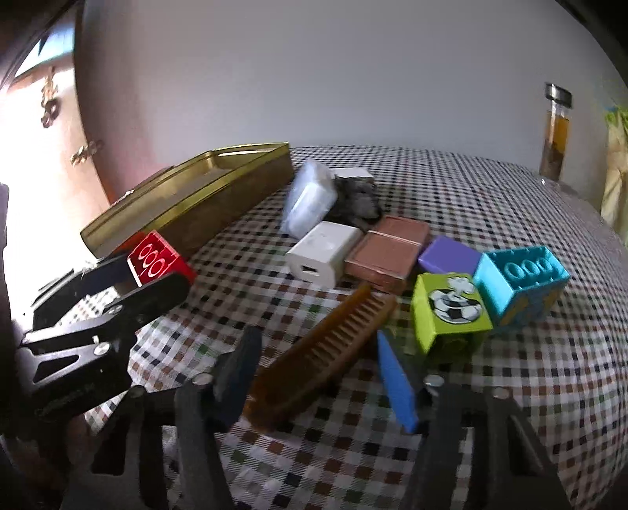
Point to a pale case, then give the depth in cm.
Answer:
(310, 202), 17.9 cm

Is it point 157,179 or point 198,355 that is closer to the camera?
point 198,355

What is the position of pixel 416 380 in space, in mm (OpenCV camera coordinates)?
(35, 39, 73)

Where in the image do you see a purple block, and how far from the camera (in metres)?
[448,255], 0.140 metres

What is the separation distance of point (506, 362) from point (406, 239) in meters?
0.106

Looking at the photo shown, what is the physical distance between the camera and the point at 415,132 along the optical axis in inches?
15.75

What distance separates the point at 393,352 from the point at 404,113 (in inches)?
18.58

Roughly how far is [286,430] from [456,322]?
0.296 feet

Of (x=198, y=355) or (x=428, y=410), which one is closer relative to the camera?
(x=428, y=410)

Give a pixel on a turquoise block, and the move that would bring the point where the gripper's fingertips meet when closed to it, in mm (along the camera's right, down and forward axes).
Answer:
[518,286], offset (103, -28, -37)

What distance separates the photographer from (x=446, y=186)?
261 mm

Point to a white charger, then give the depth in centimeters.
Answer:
(324, 253), 15.2 centimeters

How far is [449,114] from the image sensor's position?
13.78 inches

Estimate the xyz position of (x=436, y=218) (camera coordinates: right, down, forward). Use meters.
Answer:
(0.115, -0.050, 0.210)

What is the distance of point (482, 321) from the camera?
8.8cm

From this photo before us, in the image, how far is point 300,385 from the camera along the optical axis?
0.097 m

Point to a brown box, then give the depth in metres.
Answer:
(387, 253), 0.152 metres

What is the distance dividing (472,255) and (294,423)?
0.481ft

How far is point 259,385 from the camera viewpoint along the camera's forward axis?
9.4cm

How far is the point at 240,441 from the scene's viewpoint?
0.286ft

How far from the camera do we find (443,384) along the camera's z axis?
0.228ft

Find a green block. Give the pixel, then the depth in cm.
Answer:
(448, 314), 9.5 cm

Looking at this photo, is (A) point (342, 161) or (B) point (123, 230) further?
(A) point (342, 161)
